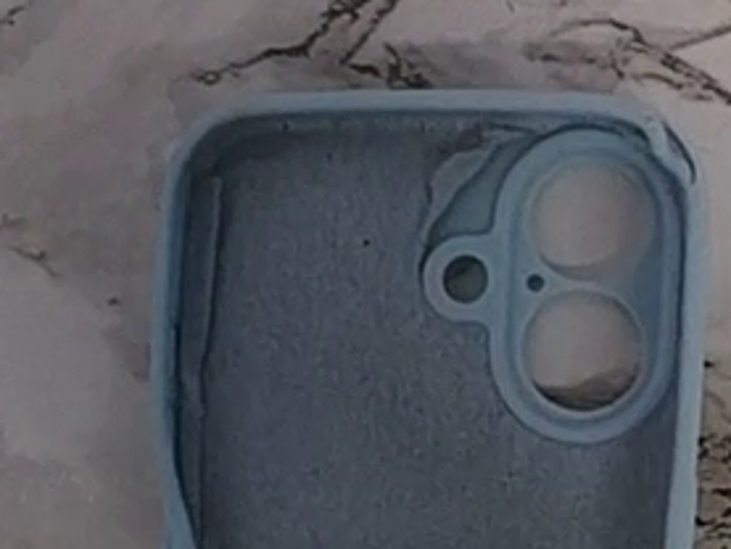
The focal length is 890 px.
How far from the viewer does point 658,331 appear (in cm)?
11.6

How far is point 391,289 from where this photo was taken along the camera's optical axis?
126 mm

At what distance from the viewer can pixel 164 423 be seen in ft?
0.433

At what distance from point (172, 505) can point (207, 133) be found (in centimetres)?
5.5

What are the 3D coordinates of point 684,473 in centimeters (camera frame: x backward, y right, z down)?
(-11.5, 4.4, 2.7)

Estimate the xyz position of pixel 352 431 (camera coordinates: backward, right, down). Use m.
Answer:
(-0.128, -0.002, 0.023)

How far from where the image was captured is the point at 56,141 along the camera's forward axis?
0.145m

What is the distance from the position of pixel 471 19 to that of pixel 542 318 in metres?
0.044

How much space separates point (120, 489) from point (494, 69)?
88 millimetres

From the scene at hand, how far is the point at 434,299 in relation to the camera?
12.4 centimetres

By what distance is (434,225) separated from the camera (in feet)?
0.408

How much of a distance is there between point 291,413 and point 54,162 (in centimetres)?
5.9

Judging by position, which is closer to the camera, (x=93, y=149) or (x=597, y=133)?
(x=597, y=133)

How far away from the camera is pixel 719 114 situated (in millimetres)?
116

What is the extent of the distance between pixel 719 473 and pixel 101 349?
9.7 centimetres

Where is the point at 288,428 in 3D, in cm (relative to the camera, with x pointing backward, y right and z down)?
(-13.0, -1.1, 2.2)

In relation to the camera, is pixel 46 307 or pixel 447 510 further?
pixel 46 307

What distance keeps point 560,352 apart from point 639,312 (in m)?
0.012

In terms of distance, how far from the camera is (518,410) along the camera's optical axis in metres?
0.121

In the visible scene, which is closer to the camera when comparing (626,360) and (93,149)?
(626,360)

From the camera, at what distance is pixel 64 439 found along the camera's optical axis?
0.469ft
